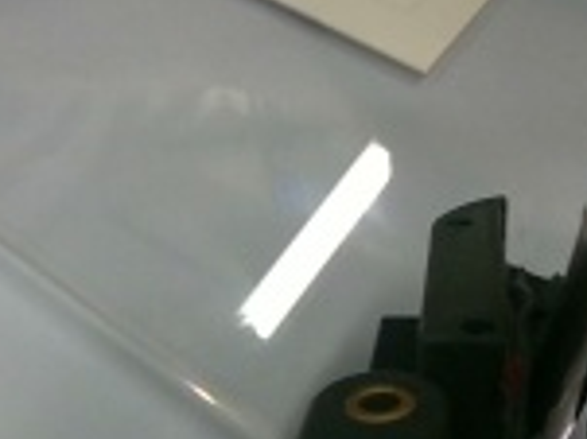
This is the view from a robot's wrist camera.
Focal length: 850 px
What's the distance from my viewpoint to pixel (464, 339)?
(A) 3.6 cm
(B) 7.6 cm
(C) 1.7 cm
B
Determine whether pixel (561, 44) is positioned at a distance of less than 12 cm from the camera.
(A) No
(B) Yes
A
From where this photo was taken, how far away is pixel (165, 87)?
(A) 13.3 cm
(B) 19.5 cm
B
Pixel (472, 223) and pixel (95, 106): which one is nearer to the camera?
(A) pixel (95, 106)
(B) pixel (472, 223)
B
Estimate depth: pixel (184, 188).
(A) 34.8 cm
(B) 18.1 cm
B
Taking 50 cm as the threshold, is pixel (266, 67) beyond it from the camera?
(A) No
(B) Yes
A
